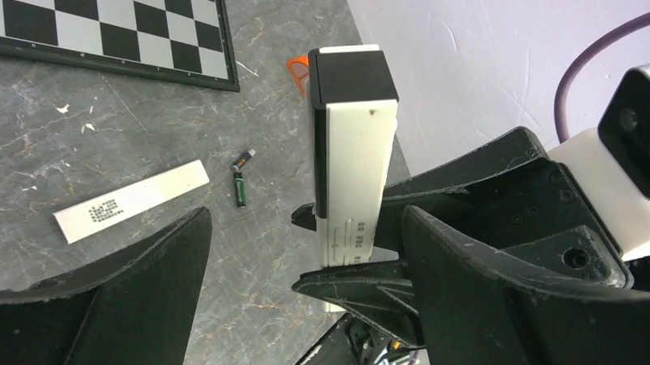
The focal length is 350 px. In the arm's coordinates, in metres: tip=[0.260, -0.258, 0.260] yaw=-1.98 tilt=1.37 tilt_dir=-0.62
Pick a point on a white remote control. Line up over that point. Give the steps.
White remote control: at (354, 155)
Spot straight below the gripper: (305, 215)
Gap right in the image ≈ -0.028 m, ignoring height (the point only appears right of the landing spot because of the viewpoint)
Gap up in the image ≈ 0.003 m
Image right, in the arm's axes = (cos(yaw), sin(yaw)) = (cos(-1.98), sin(-1.98)) = (-0.398, -0.917)
Image up, in the arm's axes = (-sin(yaw), cos(yaw)) = (0.917, -0.398)
Move = gap right × image right + gap up × image up = -0.028 × (-0.398, -0.917) + 0.003 × (0.917, -0.398) = (0.014, 0.024) m
Goal = tip + move = (0.260, -0.258) + (0.014, 0.024) = (0.274, -0.234) m
Length of the move = √(0.014² + 0.024²) = 0.028 m
Lined up before the move (within 0.02 m)? 0.028 ≥ 0.02, so no
